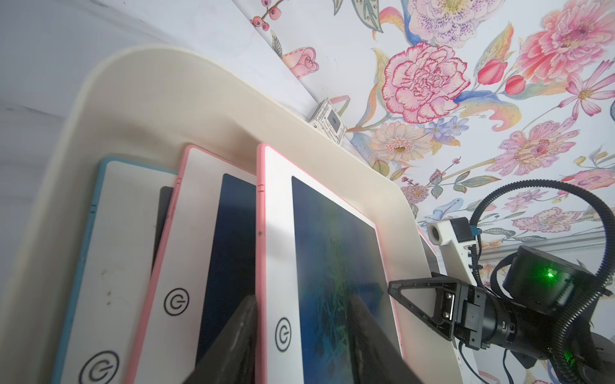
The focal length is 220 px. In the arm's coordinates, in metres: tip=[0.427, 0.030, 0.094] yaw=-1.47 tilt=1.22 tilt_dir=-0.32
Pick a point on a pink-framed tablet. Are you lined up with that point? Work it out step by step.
Pink-framed tablet: pixel (319, 255)
Where the gripper would land if lowered vertically: (287, 310)
Error right in the image: about 0.039 m
Error up in the image: about 0.034 m
Image right, in the arm's axes = (cos(yaw), sin(yaw)) = (cos(-1.47), sin(-1.47)) = (0.101, -0.995)
Image up, in the arm's axes = (-sin(yaw), cos(yaw)) = (0.995, 0.101)
Move = error right * image right + error up * image up = 0.039 * (0.101, -0.995) + 0.034 * (0.995, 0.101) = (0.038, -0.035) m
Goal = tip + move = (0.427, 0.030) + (0.038, -0.035) = (0.465, -0.005) m
Length of the move = sqrt(0.038^2 + (-0.035)^2) = 0.052 m
Lined up (within 0.02 m)? 0.052 >= 0.02, so no
